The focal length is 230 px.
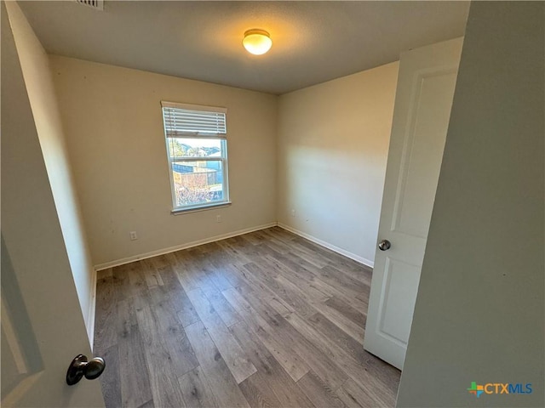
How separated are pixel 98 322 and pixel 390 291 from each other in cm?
243

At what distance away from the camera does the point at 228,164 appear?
12.0 feet

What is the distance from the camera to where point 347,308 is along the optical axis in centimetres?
220

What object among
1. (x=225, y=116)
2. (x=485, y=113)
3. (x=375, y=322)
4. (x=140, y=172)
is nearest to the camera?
(x=485, y=113)

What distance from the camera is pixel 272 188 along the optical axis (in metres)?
4.35

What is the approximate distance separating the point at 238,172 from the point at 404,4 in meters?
2.86

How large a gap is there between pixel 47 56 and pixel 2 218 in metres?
2.82

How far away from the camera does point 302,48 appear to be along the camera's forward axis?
211 cm

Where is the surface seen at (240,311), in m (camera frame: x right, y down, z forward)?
(-0.31, 1.03, 2.15)

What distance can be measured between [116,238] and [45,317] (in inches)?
112

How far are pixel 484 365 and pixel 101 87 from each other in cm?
355

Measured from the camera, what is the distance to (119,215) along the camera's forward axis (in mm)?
2875

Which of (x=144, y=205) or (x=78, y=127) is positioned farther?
(x=144, y=205)

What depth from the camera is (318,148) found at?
3473mm

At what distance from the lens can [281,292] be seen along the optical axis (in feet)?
8.00

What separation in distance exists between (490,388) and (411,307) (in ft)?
3.60

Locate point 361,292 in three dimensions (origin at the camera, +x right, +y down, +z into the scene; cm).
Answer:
(97, 97, 245)

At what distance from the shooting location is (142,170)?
294cm

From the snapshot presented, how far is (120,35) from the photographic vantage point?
1.88 meters

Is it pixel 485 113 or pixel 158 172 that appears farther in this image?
pixel 158 172

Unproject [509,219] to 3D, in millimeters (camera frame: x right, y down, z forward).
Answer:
(438, 29, 417)

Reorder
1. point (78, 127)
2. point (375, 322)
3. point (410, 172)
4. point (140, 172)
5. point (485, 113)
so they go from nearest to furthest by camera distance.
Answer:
point (485, 113) < point (410, 172) < point (375, 322) < point (78, 127) < point (140, 172)
